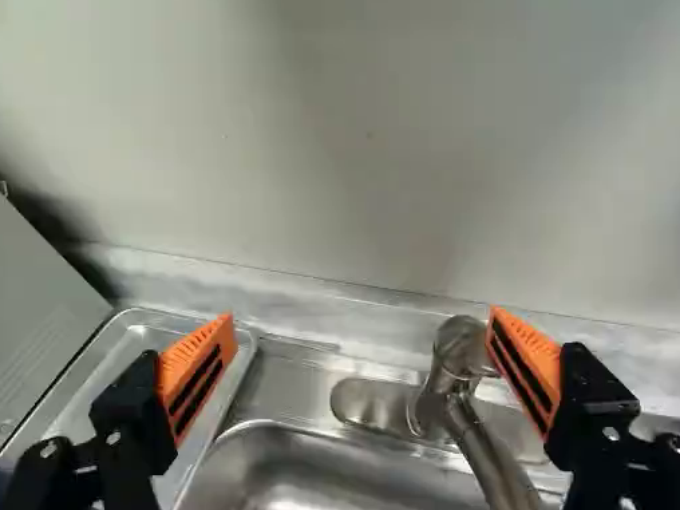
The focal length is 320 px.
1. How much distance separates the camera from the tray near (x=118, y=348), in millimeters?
488 mm
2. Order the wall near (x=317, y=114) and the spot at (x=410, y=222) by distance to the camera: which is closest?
the wall near (x=317, y=114)
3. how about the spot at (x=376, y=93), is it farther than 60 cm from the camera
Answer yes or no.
no
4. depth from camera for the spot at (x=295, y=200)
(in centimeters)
33.8 cm
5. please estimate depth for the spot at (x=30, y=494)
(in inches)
3.7 in
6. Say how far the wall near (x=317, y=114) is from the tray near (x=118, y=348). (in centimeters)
45.6 cm
